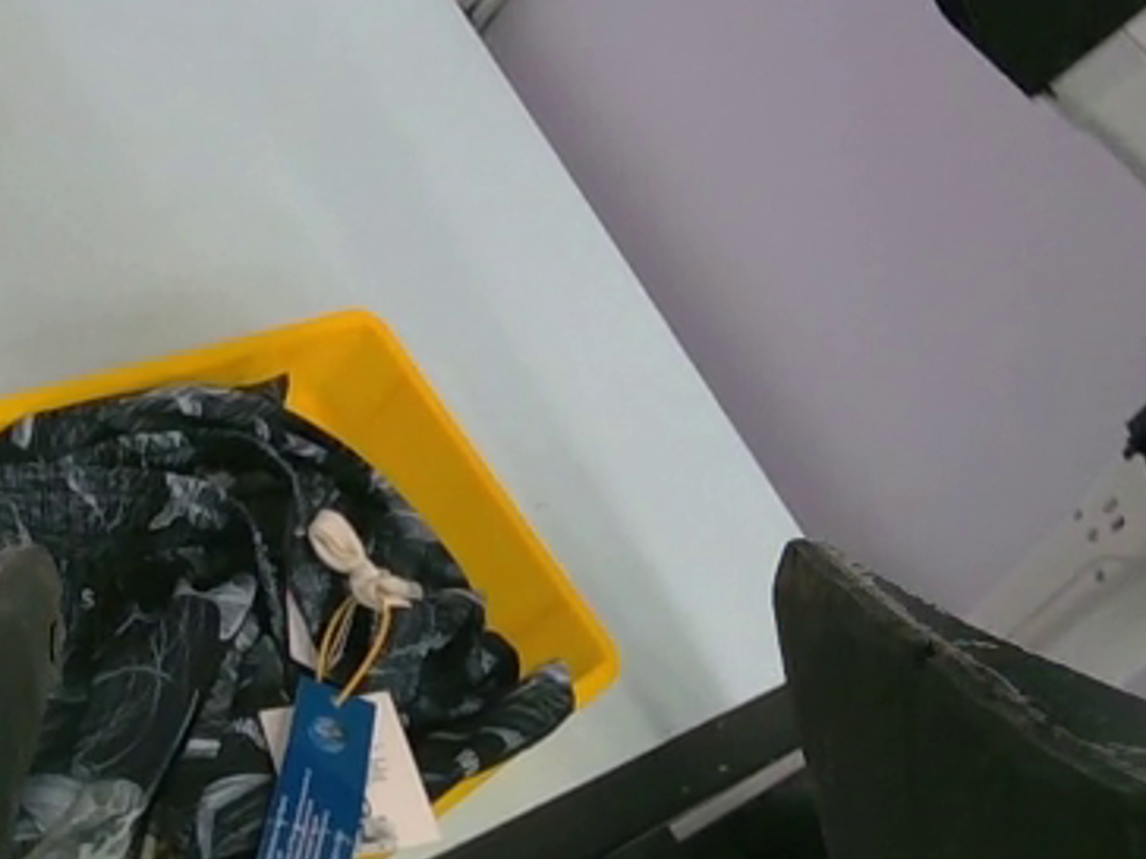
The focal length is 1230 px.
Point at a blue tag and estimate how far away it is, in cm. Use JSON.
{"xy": [325, 775], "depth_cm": 48.8}
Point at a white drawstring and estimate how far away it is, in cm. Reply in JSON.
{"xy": [373, 586], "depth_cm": 54.2}
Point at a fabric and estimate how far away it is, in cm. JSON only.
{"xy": [171, 498], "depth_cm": 54.7}
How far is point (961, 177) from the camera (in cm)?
94.0
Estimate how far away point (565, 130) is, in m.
1.17
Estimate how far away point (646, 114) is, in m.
1.11
